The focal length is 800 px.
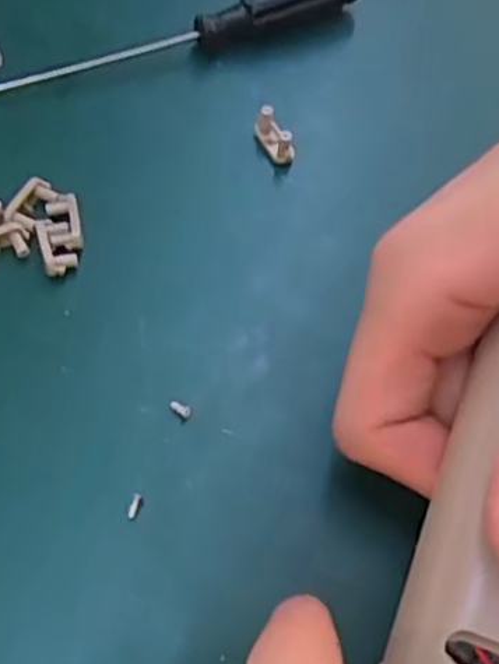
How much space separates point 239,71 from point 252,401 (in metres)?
0.123

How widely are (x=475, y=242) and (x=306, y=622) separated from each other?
0.274ft

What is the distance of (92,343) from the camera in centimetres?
21.9

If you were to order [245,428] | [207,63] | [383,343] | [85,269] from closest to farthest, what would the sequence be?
[383,343], [245,428], [85,269], [207,63]

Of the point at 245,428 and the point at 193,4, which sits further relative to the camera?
the point at 193,4

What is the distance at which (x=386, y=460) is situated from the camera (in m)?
0.184

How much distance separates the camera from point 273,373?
0.715 feet

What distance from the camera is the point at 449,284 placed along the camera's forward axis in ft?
0.559

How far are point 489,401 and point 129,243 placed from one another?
0.115 m

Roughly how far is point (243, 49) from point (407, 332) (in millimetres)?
143

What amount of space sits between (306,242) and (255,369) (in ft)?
0.155

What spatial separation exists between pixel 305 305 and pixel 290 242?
0.078ft

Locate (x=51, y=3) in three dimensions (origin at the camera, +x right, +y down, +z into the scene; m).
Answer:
(-0.072, -0.119, 0.297)

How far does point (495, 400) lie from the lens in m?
0.180

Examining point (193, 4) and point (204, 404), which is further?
point (193, 4)

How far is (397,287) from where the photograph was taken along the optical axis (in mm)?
176

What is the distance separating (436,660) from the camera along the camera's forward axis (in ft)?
0.458

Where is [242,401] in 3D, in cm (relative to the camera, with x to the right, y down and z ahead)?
(-0.2, 1.9, 21.3)

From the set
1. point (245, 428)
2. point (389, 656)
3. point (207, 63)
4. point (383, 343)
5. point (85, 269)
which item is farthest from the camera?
point (207, 63)

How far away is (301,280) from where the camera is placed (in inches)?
9.28

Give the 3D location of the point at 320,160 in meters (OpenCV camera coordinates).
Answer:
(0.022, -0.054, 0.261)

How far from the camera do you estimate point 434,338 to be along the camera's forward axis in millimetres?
177
